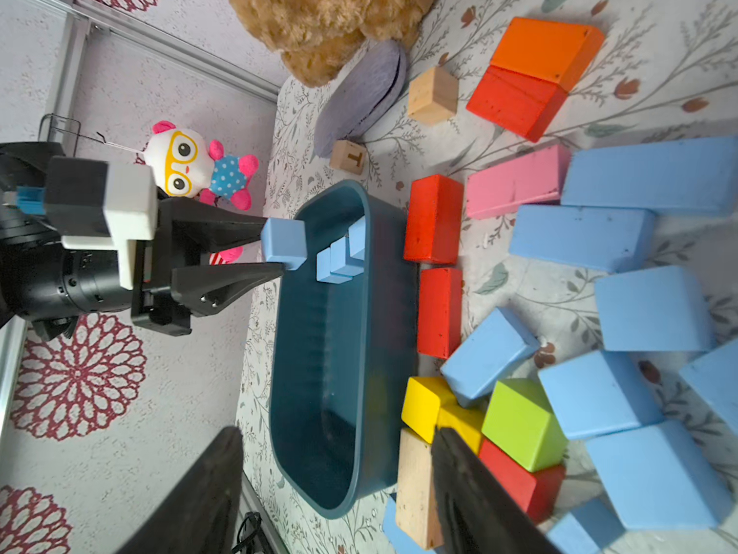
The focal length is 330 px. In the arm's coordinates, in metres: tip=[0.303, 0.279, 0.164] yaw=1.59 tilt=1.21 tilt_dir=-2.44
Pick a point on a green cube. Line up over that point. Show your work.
Green cube: pixel (522, 427)
Spot straight below the gripper: (561, 428)
Offset right in the picture ≈ -0.019 m
Offset up in the picture ≈ -0.001 m
Picture right, in the arm's axes = (cos(yaw), sin(yaw)) = (cos(1.59), sin(1.59)) = (-0.019, 1.000)
Picture up, in the arm's axes = (-sin(yaw), cos(yaw)) = (-1.000, -0.019)
Move = offset right × picture right + offset up × picture up = -0.019 × (-0.019, 1.000) + (-0.001) × (-1.000, -0.019) = (0.001, -0.019) m
New position = tip + move = (0.303, 0.279) + (0.001, -0.019) = (0.304, 0.260) m
Length of the move = √(0.001² + (-0.019)²) = 0.019 m
Lined up already (within 0.02 m)? 0.019 < 0.02, so yes
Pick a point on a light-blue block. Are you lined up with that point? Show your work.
Light-blue block: pixel (665, 488)
Spot straight below the gripper: (561, 428)
Offset right in the picture ≈ 0.032 m
Offset up in the picture ≈ -0.017 m
Picture right, in the arm's axes = (cos(yaw), sin(yaw)) = (cos(1.59), sin(1.59)) = (-0.019, 1.000)
Picture up, in the arm's axes = (-sin(yaw), cos(yaw)) = (-1.000, -0.019)
Move = offset right × picture right + offset up × picture up = 0.032 × (-0.019, 1.000) + (-0.017) × (-1.000, -0.019) = (0.016, 0.032) m
New position = tip + move = (0.303, 0.279) + (0.016, 0.032) = (0.319, 0.311) m
Length of the move = √(0.016² + 0.032²) = 0.036 m
Lined up (within 0.02 m)? 0.036 ≥ 0.02, so no
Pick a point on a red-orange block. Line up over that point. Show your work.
Red-orange block: pixel (434, 219)
Spot straight below the gripper: (561, 428)
Offset right in the picture ≈ -0.058 m
Offset up in the picture ≈ 0.124 m
Picture right, in the arm's axes = (cos(yaw), sin(yaw)) = (cos(1.59), sin(1.59)) = (-0.019, 1.000)
Picture up, in the arm's axes = (-sin(yaw), cos(yaw)) = (-1.000, -0.019)
Move = offset right × picture right + offset up × picture up = -0.058 × (-0.019, 1.000) + 0.124 × (-1.000, -0.019) = (-0.123, -0.060) m
New position = tip + move = (0.303, 0.279) + (-0.123, -0.060) = (0.180, 0.219) m
Length of the move = √((-0.123)² + (-0.060)²) = 0.137 m
Lined up already (within 0.02 m)? 0.137 ≥ 0.02, so no
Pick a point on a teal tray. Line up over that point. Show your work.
Teal tray: pixel (346, 326)
Spot straight below the gripper: (561, 428)
Offset right in the picture ≈ -0.215 m
Offset up in the picture ≈ 0.076 m
Picture right, in the arm's axes = (cos(yaw), sin(yaw)) = (cos(1.59), sin(1.59)) = (-0.019, 1.000)
Picture up, in the arm's axes = (-sin(yaw), cos(yaw)) = (-1.000, -0.019)
Move = offset right × picture right + offset up × picture up = -0.215 × (-0.019, 1.000) + 0.076 × (-1.000, -0.019) = (-0.072, -0.216) m
New position = tip + move = (0.303, 0.279) + (-0.072, -0.216) = (0.231, 0.063) m
Length of the move = √((-0.072)² + (-0.216)²) = 0.228 m
Lined up already (within 0.02 m)? 0.228 ≥ 0.02, so no
